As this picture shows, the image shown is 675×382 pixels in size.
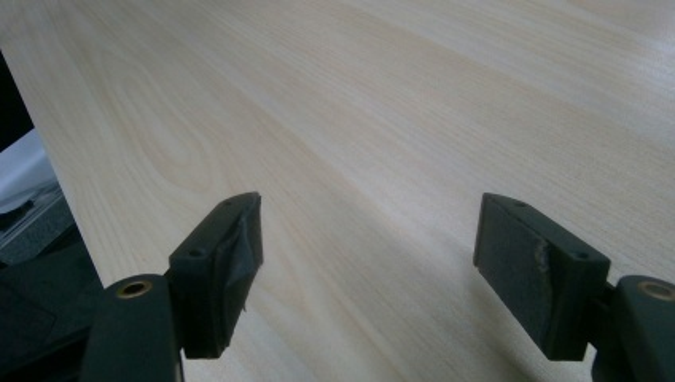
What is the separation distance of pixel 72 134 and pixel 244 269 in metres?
0.202

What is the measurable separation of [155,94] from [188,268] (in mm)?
184

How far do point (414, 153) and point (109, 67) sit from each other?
0.740 feet

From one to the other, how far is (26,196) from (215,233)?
158.9 cm

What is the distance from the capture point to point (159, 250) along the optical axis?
0.157m

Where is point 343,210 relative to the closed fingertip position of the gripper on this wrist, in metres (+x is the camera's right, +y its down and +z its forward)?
(-0.006, 0.002, 0.030)

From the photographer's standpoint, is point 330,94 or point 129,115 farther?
point 129,115

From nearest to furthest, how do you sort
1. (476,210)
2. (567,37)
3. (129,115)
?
(476,210) → (567,37) → (129,115)

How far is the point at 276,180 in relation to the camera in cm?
15.8

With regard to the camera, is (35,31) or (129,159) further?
(35,31)

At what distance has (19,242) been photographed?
3.671 ft

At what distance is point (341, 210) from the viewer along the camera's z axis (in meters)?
0.143

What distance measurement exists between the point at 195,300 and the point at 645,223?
13.6 cm

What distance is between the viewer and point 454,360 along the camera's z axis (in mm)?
109

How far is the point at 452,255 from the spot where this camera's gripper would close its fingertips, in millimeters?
38

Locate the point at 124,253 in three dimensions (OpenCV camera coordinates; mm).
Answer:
(-100, 30, 162)

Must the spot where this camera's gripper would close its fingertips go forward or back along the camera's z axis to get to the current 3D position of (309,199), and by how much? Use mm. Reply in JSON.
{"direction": "forward", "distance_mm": 37}

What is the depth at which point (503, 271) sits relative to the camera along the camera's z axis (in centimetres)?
8.4

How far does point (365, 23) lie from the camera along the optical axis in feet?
0.623

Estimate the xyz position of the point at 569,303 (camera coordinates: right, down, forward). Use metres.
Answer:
(0.045, 0.022, 0.066)

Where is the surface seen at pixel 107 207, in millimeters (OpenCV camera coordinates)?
(-119, 9, 178)

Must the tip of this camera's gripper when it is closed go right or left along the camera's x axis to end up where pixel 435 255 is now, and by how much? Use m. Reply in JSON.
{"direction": "right", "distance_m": 0.027}

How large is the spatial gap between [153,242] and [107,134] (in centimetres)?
9.1

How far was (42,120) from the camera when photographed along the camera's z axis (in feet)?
0.761

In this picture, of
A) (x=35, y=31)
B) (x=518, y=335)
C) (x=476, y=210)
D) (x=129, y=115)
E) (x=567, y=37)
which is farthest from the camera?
(x=35, y=31)

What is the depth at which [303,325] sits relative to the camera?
12.6 cm
